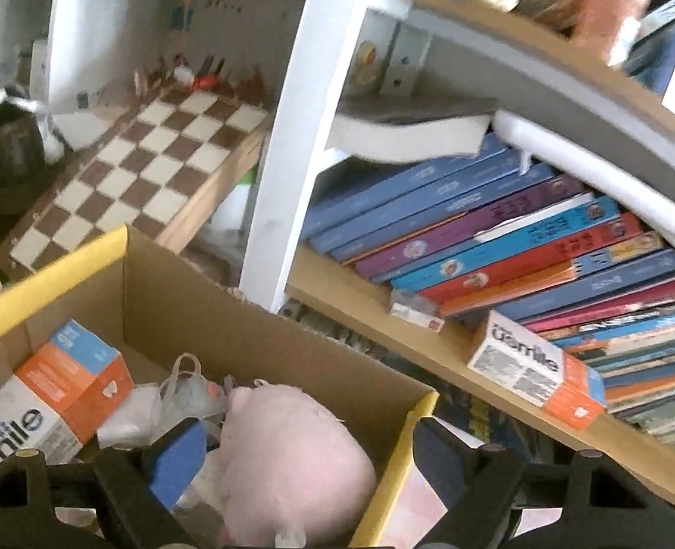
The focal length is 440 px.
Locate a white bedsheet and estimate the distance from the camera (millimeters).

not in frame

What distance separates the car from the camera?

not in frame

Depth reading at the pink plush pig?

202 mm

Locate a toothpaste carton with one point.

(42, 400)

